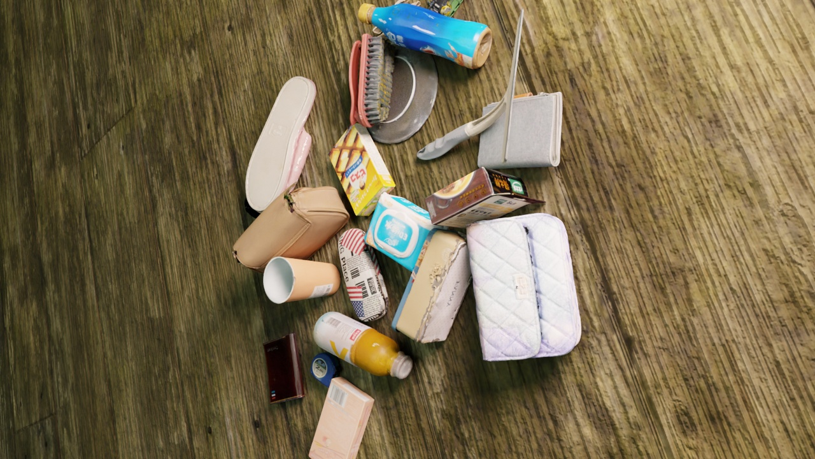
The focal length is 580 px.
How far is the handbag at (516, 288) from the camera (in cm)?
78.7
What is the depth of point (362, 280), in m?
0.972
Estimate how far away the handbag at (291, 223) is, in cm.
103.5
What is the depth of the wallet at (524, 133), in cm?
83.0
